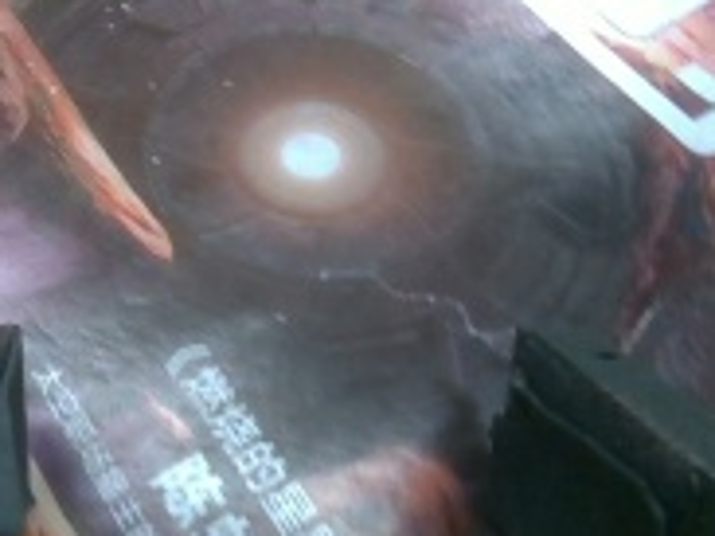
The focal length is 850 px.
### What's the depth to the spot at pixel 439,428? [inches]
3.9 in

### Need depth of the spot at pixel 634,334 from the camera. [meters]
0.110 m

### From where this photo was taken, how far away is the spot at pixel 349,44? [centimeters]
13.5 cm

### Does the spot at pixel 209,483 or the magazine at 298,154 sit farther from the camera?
The magazine at 298,154

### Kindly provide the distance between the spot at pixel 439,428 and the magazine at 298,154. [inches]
1.7 in

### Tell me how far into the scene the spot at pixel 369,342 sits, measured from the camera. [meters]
0.102 m

